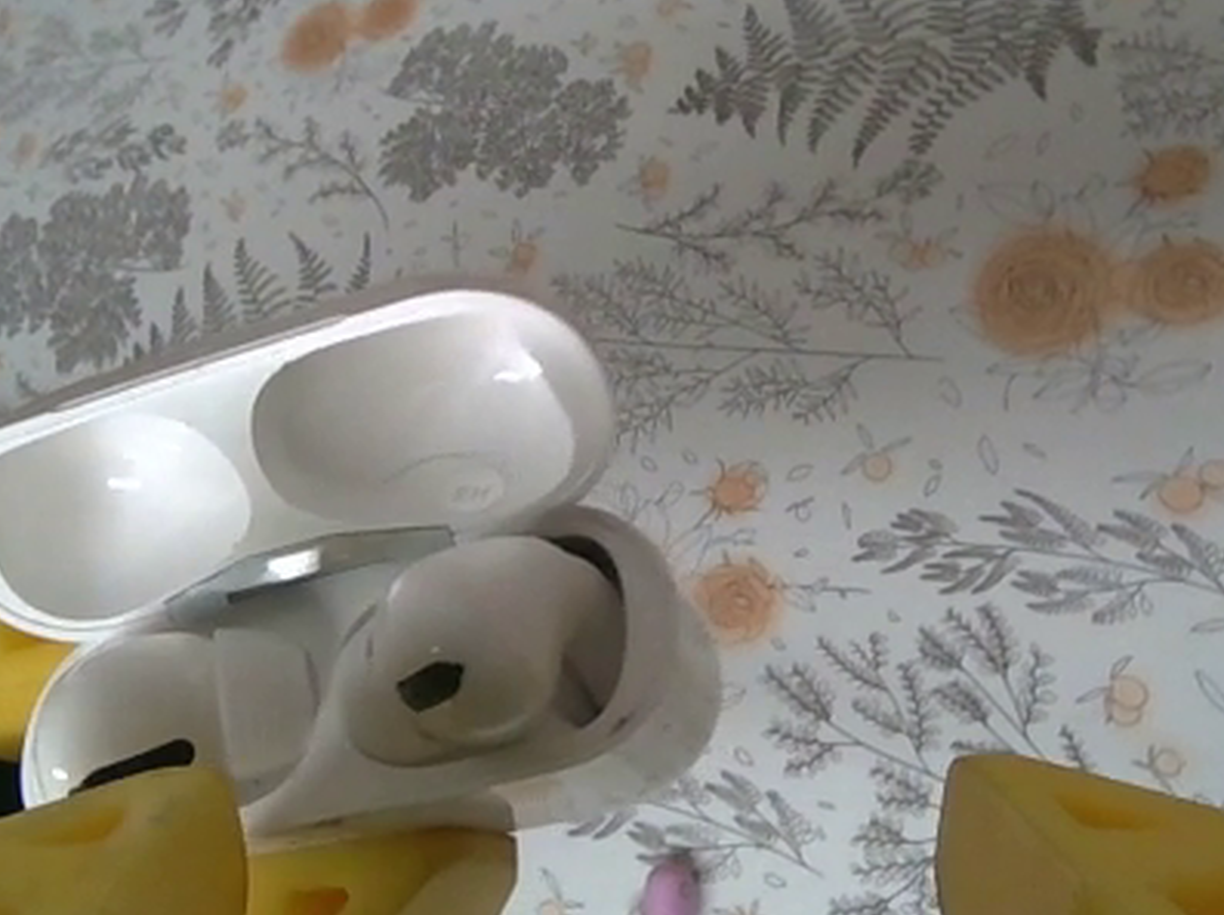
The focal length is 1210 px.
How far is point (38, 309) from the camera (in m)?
0.60
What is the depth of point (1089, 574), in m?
0.35
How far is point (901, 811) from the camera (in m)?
0.35
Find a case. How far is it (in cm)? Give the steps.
Location: (275, 685)
Opposite edges: (231, 340), (404, 825)
Apparent span = sqrt((404 - 231)^2 + (825 - 340)^2) = 515 px
True span: about 4.0 cm
Depth = focal length * true span / apparent span = 1210 * 4.0 / 515 = 9.4 cm
